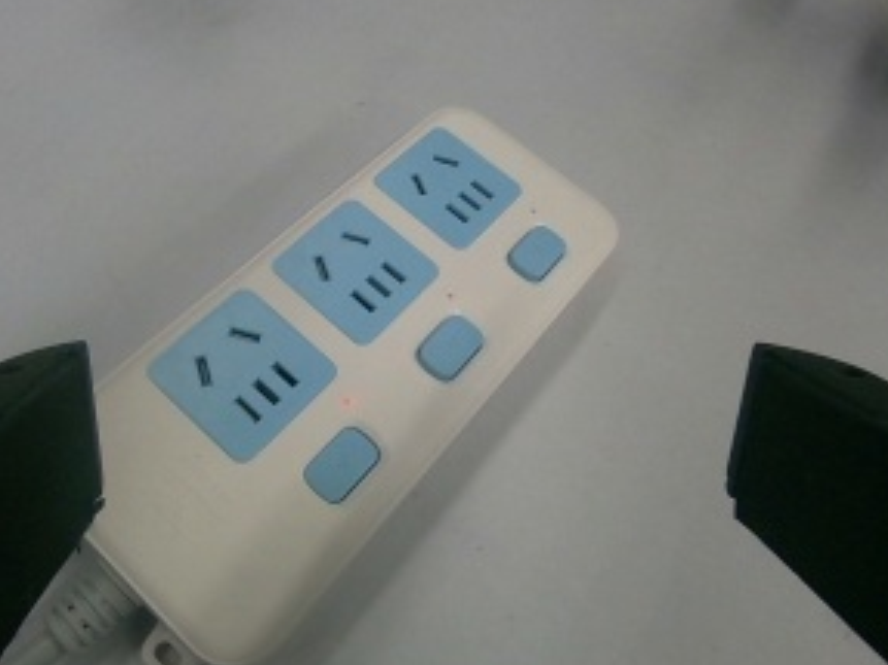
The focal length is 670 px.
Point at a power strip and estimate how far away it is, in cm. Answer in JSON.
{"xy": [286, 406], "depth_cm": 16.2}
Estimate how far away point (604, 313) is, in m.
0.22
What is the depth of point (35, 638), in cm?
15.0
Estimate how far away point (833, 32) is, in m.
0.31
